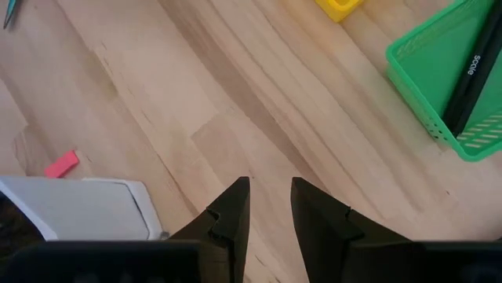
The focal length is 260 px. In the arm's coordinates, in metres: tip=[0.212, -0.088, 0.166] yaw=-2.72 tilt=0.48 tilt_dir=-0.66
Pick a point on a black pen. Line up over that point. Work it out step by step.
Black pen: pixel (480, 64)
Spot straight below the gripper: (295, 169)
Error right in the image ≈ 0.170 m
Error up in the image ≈ 0.099 m
Image right, in the arm's axes = (cos(yaw), sin(yaw)) = (cos(-2.72), sin(-2.72)) = (-0.912, -0.409)
Image up, in the arm's axes = (-sin(yaw), cos(yaw)) = (0.409, -0.912)
Move = error right × image right + error up × image up = 0.170 × (-0.912, -0.409) + 0.099 × (0.409, -0.912) = (-0.115, -0.160) m
New position = tip + move = (0.212, -0.088) + (-0.115, -0.160) = (0.097, -0.248) m
Length of the move = √((-0.115)² + (-0.160)²) = 0.197 m
Lined up to begin with (within 0.02 m)? 0.197 ≥ 0.02, so no
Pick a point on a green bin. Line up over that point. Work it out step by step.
Green bin: pixel (427, 55)
Spot straight below the gripper: (295, 169)
Error right in the image ≈ 0.131 m
Error up in the image ≈ 0.114 m
Image right, in the arm's axes = (cos(yaw), sin(yaw)) = (cos(-2.72), sin(-2.72)) = (-0.912, -0.409)
Image up, in the arm's axes = (-sin(yaw), cos(yaw)) = (0.409, -0.912)
Move = error right × image right + error up × image up = 0.131 × (-0.912, -0.409) + 0.114 × (0.409, -0.912) = (-0.073, -0.158) m
New position = tip + move = (0.212, -0.088) + (-0.073, -0.158) = (0.139, -0.246) m
Length of the move = √((-0.073)² + (-0.158)²) = 0.174 m
Lined up to begin with (within 0.02 m)? 0.174 ≥ 0.02, so no
